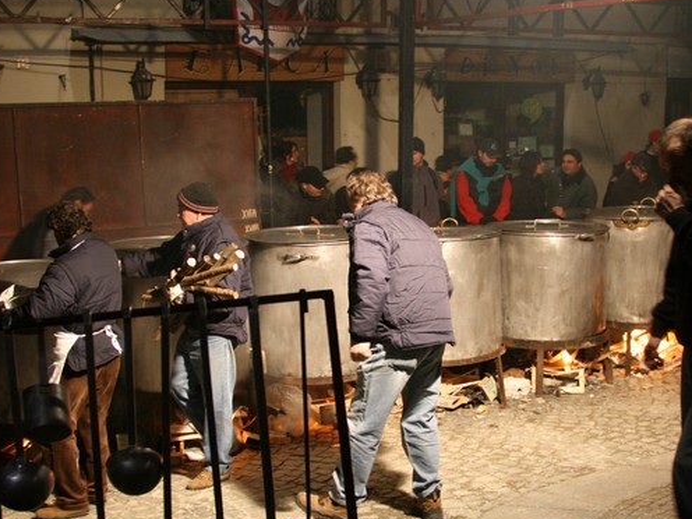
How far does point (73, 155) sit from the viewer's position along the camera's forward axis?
374 inches

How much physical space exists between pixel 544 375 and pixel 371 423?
3.59m

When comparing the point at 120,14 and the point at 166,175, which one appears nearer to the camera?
the point at 166,175

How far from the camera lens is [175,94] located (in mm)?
14707

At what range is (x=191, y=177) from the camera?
988 centimetres

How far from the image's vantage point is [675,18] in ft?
58.8

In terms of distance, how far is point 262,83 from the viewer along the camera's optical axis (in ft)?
49.9

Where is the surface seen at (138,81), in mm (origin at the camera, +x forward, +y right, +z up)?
(13688, -3015, 2592)

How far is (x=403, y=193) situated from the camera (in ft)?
35.7

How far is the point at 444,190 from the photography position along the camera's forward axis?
1369cm

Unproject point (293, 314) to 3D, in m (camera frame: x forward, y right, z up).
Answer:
(6.98, -0.39, -0.41)

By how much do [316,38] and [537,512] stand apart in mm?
10591

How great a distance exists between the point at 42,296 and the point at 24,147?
432 centimetres

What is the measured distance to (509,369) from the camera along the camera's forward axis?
8539mm

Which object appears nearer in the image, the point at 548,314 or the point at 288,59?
the point at 548,314

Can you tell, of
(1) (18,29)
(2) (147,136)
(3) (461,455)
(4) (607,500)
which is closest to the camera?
(4) (607,500)

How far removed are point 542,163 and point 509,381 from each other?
5161mm

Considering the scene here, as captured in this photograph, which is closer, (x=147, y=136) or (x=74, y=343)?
(x=74, y=343)

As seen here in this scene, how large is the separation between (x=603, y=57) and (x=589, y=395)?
11.1 meters

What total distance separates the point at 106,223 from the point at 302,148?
6.82 m

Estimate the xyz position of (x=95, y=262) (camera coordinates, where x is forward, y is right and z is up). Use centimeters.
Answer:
(560, -149, -2)

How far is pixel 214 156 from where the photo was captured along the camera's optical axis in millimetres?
9907

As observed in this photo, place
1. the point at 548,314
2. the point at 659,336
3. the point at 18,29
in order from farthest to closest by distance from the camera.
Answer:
the point at 18,29, the point at 548,314, the point at 659,336
